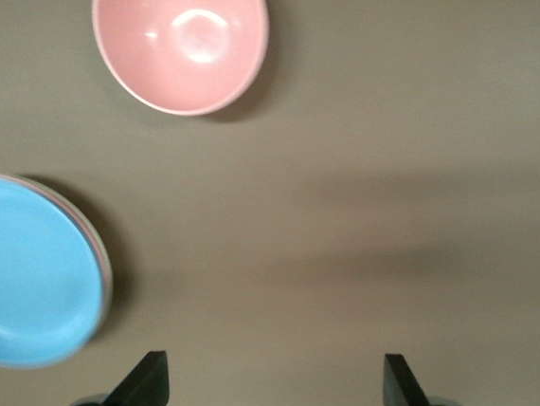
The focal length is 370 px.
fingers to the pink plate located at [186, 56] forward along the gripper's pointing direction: 8in
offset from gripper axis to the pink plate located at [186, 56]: left 4in / up 8in
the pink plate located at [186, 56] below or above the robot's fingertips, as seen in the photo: above
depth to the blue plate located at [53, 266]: 15in
